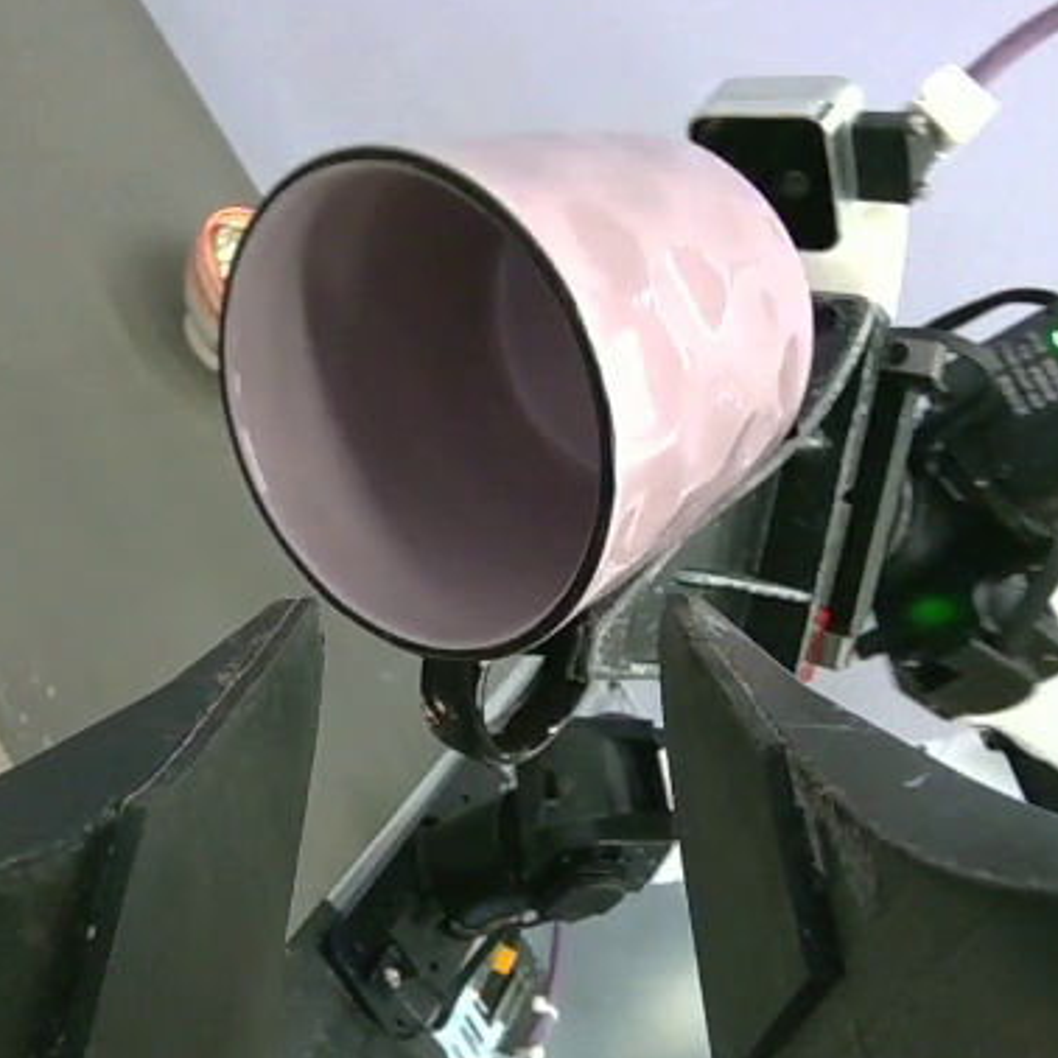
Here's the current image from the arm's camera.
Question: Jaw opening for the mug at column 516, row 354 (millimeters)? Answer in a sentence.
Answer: From the image, the width of the mug at column 516, row 354 is estimated at 108 mm.

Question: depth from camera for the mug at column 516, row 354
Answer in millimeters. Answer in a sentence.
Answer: The depth of the mug at column 516, row 354 is 240 mm.

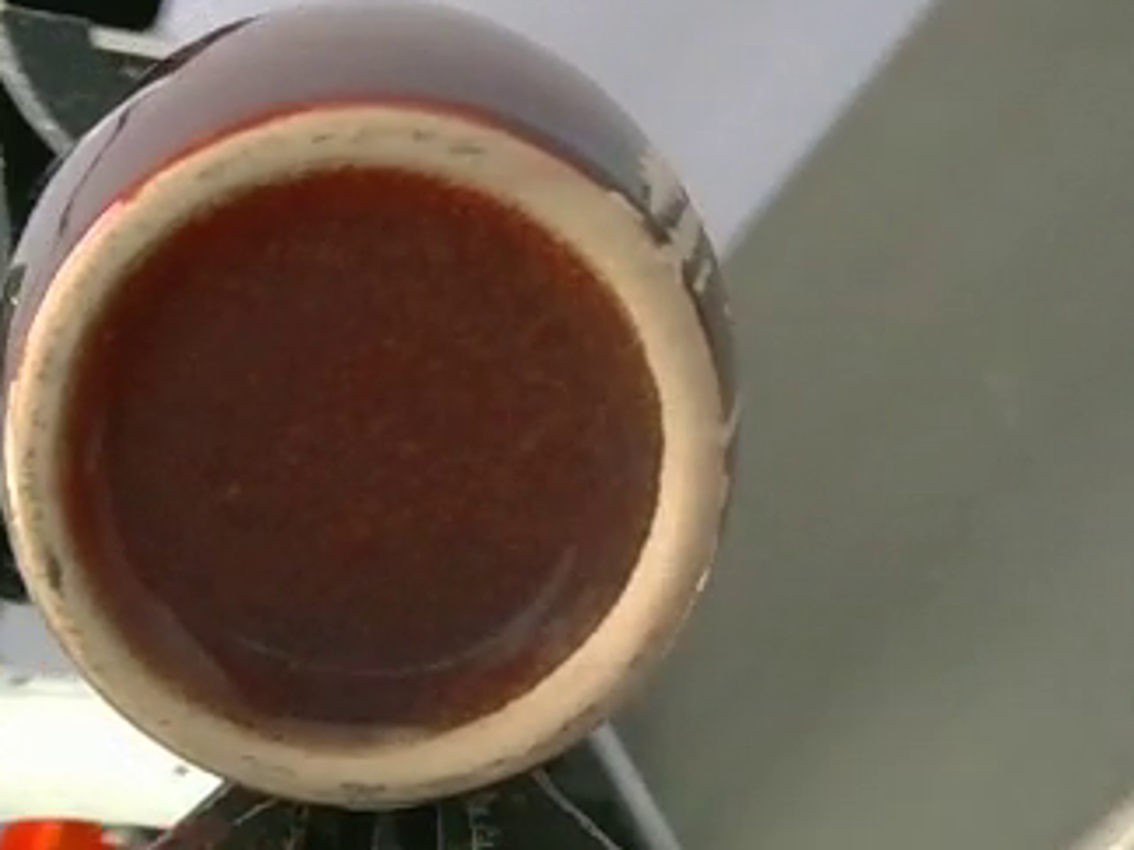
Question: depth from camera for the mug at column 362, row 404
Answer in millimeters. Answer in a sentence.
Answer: The depth of the mug at column 362, row 404 is 85 mm.

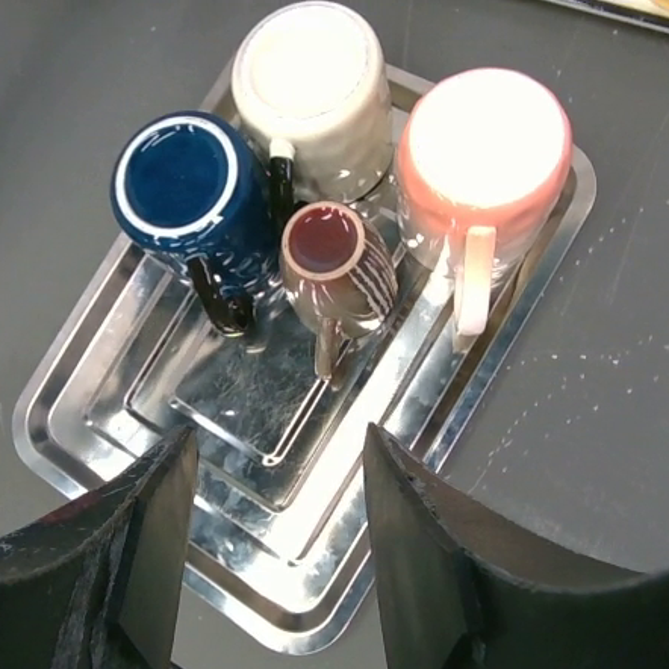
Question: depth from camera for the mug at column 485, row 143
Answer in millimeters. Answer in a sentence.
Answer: The depth of the mug at column 485, row 143 is 282 mm.

